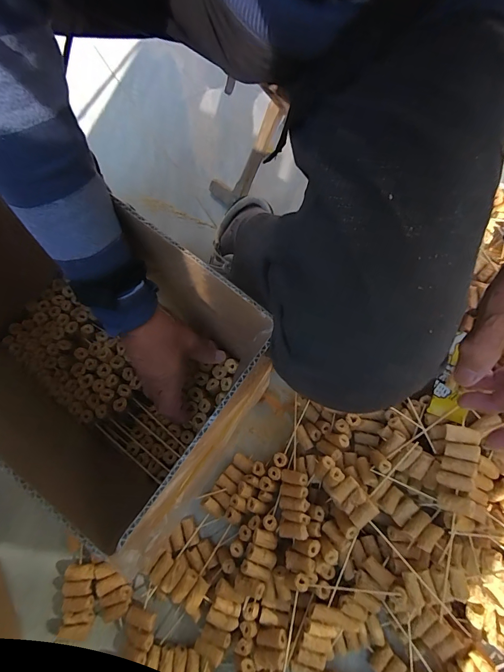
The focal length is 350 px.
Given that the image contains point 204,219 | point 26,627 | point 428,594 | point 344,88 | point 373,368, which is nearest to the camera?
point 373,368

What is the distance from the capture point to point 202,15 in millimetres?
338

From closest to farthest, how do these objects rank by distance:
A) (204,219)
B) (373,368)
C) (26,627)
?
(373,368) → (26,627) → (204,219)

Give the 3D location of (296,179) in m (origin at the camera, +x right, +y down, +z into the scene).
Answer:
(0.095, -0.334, 0.737)

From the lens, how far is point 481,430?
433 millimetres

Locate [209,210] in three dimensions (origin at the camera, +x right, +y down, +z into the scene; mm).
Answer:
(-85, -253, 696)

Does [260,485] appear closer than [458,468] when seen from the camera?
No

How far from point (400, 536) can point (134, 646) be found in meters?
0.37

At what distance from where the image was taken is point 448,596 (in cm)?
40.5

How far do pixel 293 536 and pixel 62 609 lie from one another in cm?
32.1

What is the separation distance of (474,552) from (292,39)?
58.9 cm

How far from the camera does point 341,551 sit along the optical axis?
1.467ft

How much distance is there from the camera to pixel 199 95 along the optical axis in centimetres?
79.6

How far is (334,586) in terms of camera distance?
445 mm

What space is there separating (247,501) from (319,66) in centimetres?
51.3

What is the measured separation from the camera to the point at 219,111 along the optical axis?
0.79 metres

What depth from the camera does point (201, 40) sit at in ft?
1.18

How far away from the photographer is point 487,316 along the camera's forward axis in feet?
0.74

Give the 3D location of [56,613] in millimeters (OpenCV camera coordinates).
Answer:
(-267, 379, 473)

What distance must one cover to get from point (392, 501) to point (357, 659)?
21.7cm

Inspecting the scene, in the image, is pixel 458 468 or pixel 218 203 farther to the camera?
pixel 218 203

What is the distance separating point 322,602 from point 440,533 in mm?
172

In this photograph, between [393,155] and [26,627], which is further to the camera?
[26,627]
